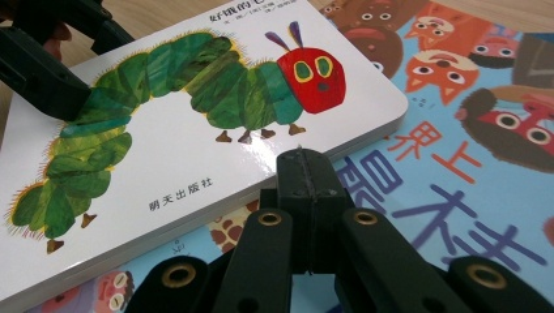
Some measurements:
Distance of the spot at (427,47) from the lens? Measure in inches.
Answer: 5.5 in.
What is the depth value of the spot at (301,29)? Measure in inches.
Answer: 5.7 in.
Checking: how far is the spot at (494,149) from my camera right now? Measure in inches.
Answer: 4.2 in.
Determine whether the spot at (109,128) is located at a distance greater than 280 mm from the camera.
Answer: Nope.
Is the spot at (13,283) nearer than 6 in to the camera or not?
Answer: Yep.
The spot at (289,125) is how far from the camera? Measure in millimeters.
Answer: 101 mm.
